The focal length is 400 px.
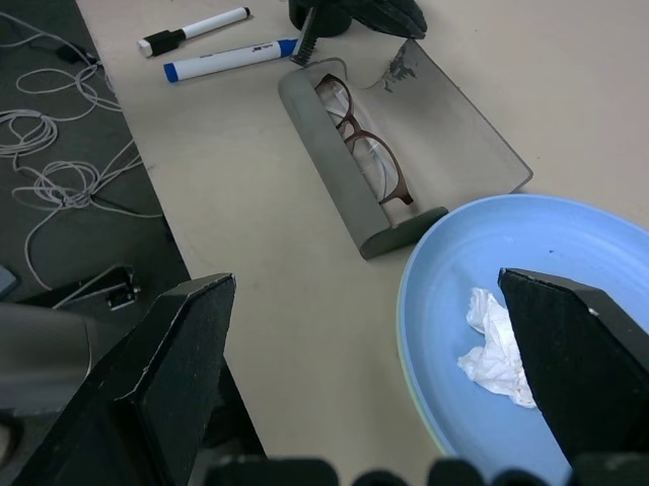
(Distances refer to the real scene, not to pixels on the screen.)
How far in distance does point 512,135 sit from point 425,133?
68 mm

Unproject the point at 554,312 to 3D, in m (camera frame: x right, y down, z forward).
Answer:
(0.045, 0.014, 0.079)

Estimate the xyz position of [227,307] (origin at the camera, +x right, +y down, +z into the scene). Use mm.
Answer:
(-23, 16, 97)

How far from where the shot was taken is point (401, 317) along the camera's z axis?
19.1cm

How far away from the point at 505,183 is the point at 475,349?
13.1 centimetres

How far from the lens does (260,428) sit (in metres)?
0.185

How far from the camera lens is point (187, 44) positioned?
33.7cm

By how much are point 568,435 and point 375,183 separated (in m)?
0.178

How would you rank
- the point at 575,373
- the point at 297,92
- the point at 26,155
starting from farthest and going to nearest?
the point at 26,155 > the point at 297,92 > the point at 575,373

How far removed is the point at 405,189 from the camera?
23.4 cm

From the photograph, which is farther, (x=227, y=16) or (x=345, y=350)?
(x=227, y=16)

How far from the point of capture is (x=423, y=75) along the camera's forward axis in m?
0.310

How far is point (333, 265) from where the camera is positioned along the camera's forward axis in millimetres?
235

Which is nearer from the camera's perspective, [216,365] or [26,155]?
[216,365]

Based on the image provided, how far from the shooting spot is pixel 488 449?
7.09 inches

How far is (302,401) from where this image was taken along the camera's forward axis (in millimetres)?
193

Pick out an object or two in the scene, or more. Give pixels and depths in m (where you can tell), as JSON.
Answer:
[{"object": "grey case", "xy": [327, 168], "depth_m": 0.244}, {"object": "black-capped marker", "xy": [193, 30], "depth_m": 0.336}, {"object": "dark-framed glasses", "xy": [360, 153]}, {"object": "blue-capped marker", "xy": [228, 60], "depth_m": 0.315}]

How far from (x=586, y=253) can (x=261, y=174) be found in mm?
205
